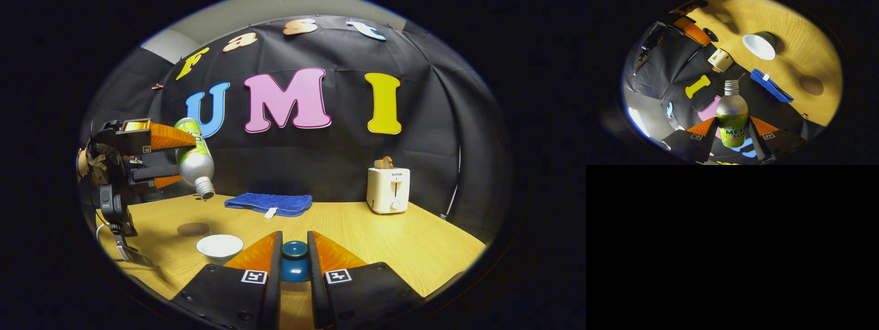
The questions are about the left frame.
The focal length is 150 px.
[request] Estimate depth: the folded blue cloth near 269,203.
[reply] 587mm
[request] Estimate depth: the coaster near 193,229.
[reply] 314mm
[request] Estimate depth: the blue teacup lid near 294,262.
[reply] 93mm
